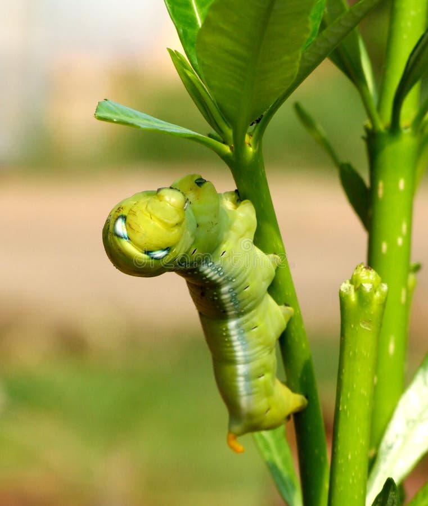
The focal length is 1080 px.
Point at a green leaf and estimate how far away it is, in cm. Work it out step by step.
Position in the image: (151, 124)
Opposite edges: (97, 107), (226, 148)
Size in the image = √((226 - 97)² + (148 - 107)²) = 135 px
Physical size ≈ 2.6 cm
Depth = focal length · physical size / size in the image = 1080 · 2.6 / 135 = 20.8 cm
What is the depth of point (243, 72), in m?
0.21
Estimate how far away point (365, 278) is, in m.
0.22
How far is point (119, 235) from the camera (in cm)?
21.6
